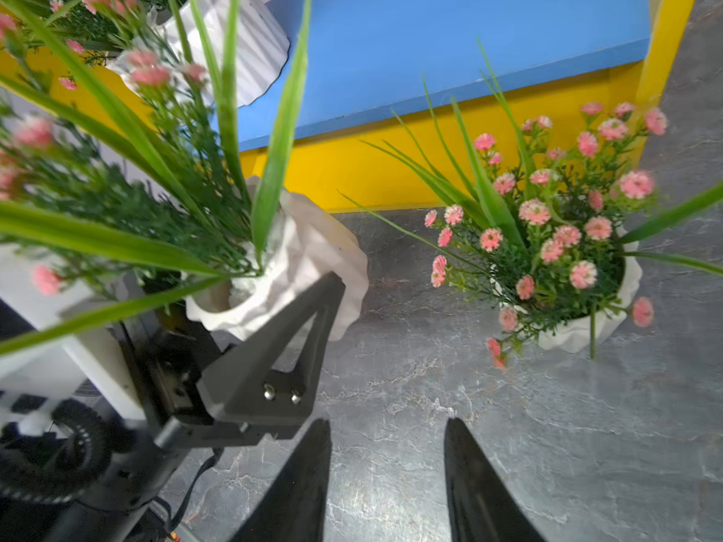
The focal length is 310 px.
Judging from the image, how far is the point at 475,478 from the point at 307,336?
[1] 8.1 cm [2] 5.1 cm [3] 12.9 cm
3
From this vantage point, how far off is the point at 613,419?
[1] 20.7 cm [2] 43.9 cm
1
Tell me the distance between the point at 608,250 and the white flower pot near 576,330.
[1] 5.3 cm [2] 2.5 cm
1
